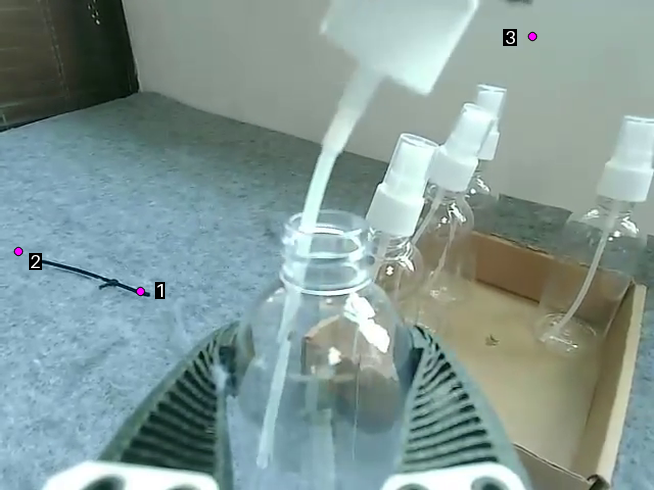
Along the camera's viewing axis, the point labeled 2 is 14.5 inches out.
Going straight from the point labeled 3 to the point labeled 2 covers 18.2 inches.
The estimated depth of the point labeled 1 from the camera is 13.0 inches.
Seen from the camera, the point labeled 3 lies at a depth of 15.6 inches.
